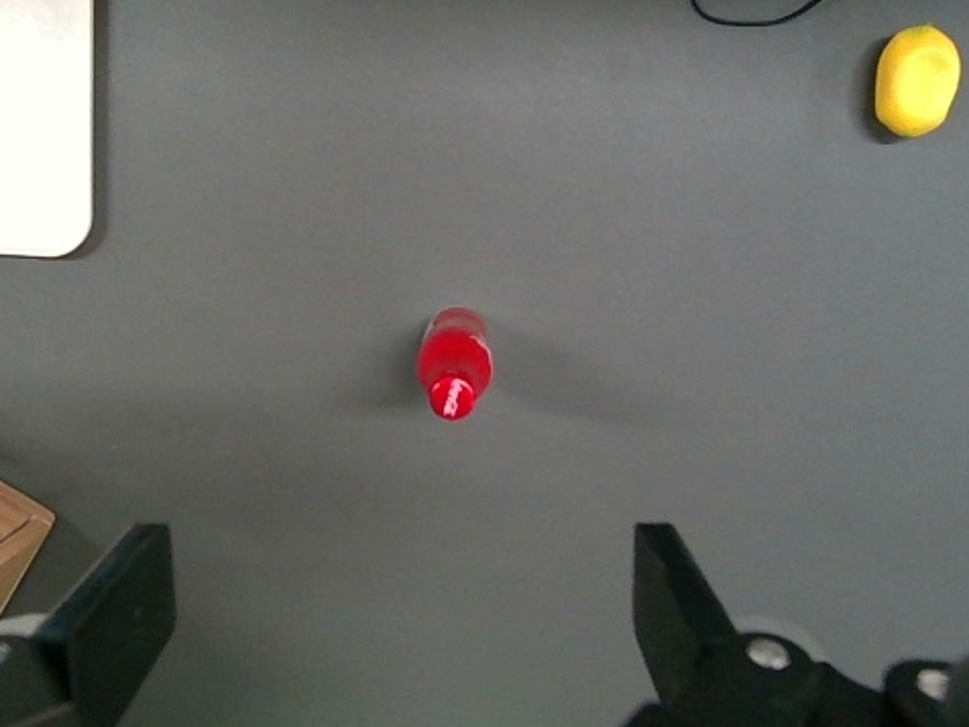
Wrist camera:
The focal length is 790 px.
Q1. Compute the distance from the fingertips to the red bottle at column 454, row 365. [centimeters] Number only.
A1. 33.2

